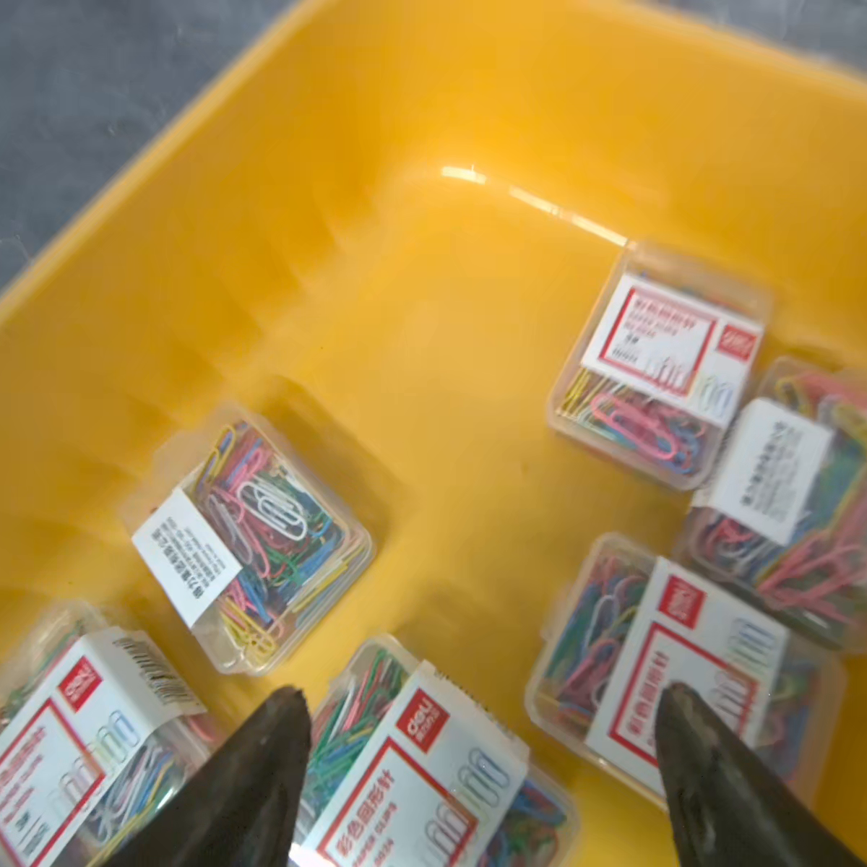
Operator: What's the vertical misalignment between the gripper heading and the yellow tray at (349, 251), seen in the wrist cam?
Robot: up: 6.1 cm
Operator: What side-to-side motion aligns the claw with the yellow tray?
Robot: left: 5.6 cm
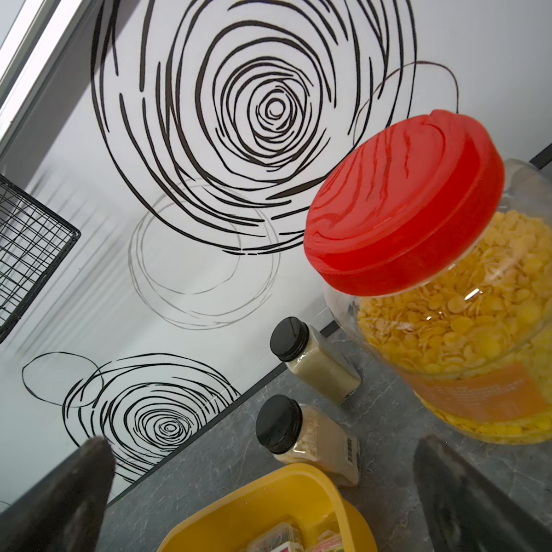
Operator: What's the vertical misalignment between the gripper heading and the jar at (436, 242), seen in the wrist cam?
Robot: up: 4.0 cm
Operator: What side-to-side motion aligns the claw with the jar at (436, 242)?
Robot: right: 7.4 cm
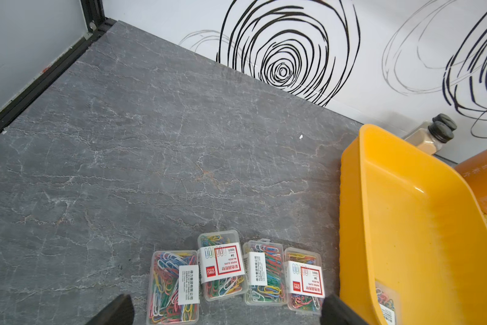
Operator: What side-to-side motion aligns the claw with the yellow tray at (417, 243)?
Robot: right: 34.9 cm
